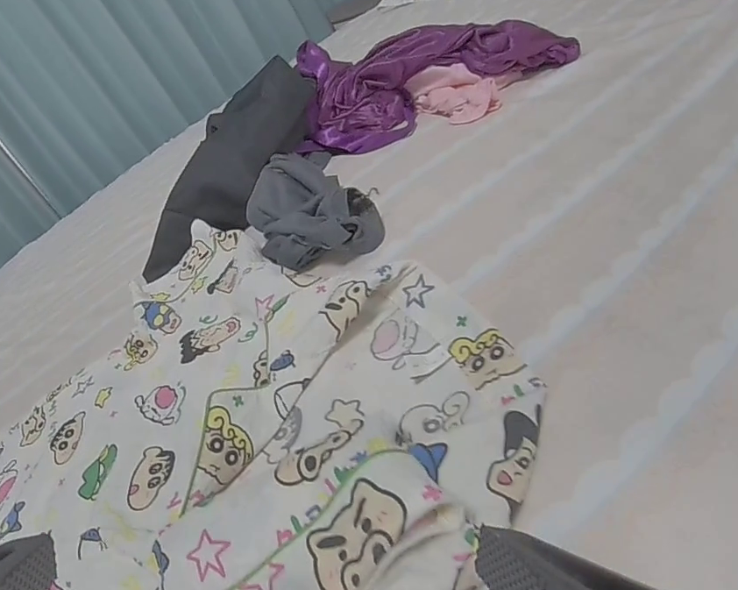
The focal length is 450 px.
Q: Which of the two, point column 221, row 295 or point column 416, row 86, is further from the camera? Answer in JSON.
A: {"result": "point column 416, row 86"}
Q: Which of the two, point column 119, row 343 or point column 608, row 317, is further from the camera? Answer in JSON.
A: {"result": "point column 119, row 343"}
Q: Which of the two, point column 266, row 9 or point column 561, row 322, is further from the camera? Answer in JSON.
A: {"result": "point column 266, row 9"}
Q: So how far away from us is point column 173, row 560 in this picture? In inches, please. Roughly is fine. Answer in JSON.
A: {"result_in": 8}
